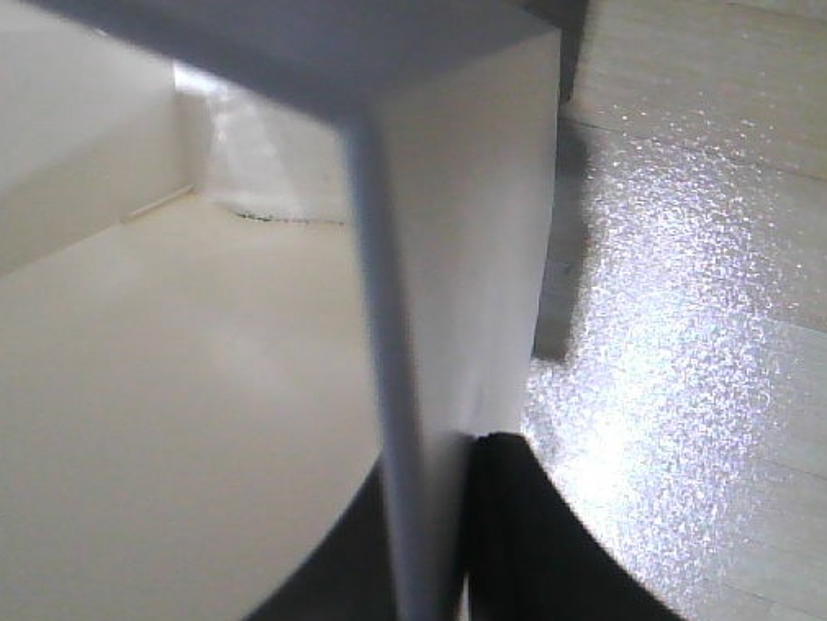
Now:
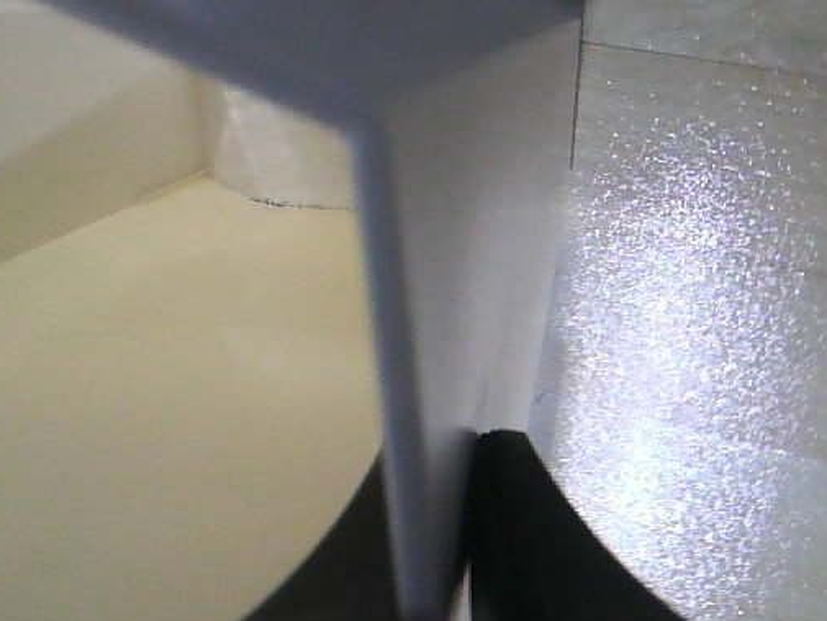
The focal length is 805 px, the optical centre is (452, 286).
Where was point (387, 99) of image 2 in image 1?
on the gripper
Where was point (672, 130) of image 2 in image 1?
[689, 55]
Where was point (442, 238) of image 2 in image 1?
moved
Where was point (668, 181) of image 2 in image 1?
[683, 94]
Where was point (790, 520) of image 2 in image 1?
[762, 373]
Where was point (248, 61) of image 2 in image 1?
on the gripper
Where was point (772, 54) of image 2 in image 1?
out of view
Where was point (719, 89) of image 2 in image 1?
[728, 24]
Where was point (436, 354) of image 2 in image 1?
moved
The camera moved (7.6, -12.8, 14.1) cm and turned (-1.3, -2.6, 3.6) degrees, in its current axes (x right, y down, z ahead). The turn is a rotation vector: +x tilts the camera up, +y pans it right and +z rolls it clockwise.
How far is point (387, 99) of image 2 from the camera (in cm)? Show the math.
Same point in image 1: it moves with the camera, so can't triangulate
Estimated depth ≈ 6.1 cm
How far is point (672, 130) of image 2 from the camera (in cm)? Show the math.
Same point in image 1: (689, 55)
Lens distortion: small
Corrected for the turn = (689, 55) rotated by (1.3, 2.6, -3.6) degrees = (715, 16)
Disparity in y = 16 - 130 = -114 px
Pixels from centre = 16 - 286 = -270 px
Depth = (focal length · move down - pixels from centre · move ahead) / disparity = (805 · (-12.8) - (-270) · 14.1) / (-114) = (-10304 - (-3807)) / (-114) = -6497 / (-114) = 57.0 cm
